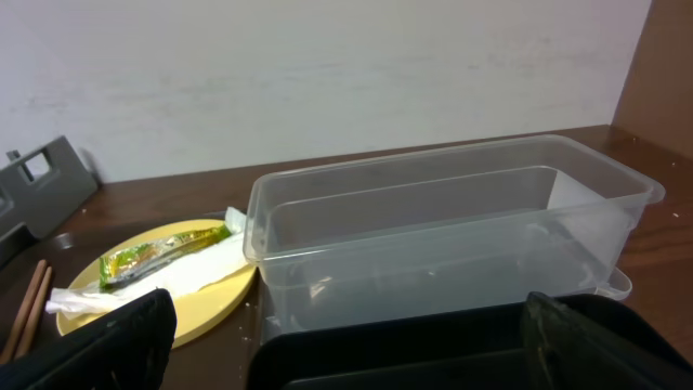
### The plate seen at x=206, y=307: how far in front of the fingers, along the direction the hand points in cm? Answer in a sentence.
Projected onto the approach axis, the distance from the fingertips to the plate comes to 18.3 centimetres.

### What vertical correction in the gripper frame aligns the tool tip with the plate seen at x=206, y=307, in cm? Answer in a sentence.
In the gripper's frame, the vertical correction needed to align with the plate seen at x=206, y=307 is 16.4 centimetres down.

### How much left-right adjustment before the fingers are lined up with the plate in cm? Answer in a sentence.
Measured left/right from the fingertips, the plate sits 13.1 centimetres to the left.

